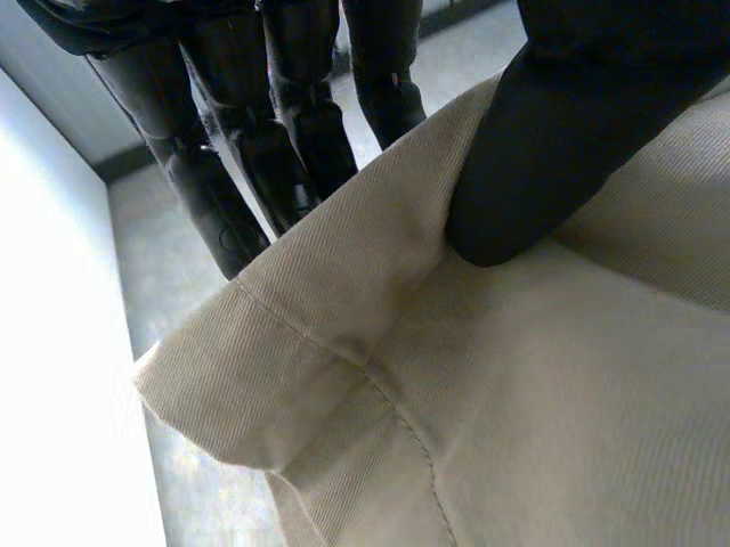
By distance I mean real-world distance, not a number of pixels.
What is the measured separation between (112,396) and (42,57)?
850 millimetres

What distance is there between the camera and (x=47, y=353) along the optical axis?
673 mm

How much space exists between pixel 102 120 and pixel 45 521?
1.045 m

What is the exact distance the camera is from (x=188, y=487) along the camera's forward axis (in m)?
0.747

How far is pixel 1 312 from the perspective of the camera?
0.623 meters

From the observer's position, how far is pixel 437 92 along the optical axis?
1.218 metres

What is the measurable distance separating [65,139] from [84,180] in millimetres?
132

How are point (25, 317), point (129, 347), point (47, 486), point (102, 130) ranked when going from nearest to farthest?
point (47, 486) → point (25, 317) → point (129, 347) → point (102, 130)

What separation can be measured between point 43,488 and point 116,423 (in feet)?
0.681

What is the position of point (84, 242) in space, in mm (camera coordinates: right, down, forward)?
(-621, -78, 981)

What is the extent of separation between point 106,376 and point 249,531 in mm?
369

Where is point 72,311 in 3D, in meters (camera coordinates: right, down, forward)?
(-0.527, 0.062, 0.797)

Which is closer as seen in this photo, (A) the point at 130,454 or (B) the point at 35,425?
(B) the point at 35,425

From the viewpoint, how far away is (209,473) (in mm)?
752

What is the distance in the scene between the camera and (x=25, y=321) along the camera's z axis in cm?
66.5

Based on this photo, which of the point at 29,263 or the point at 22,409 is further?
the point at 29,263

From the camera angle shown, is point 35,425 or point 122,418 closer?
point 35,425

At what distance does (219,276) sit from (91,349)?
29.5 cm

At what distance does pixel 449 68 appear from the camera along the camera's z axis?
1.273 meters

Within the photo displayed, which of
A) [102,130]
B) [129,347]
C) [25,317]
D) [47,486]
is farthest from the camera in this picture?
[102,130]

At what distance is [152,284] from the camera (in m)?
1.030

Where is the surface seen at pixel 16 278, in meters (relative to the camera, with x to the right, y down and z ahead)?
(-0.551, 0.002, 0.699)

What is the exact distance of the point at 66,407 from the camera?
65.3 centimetres
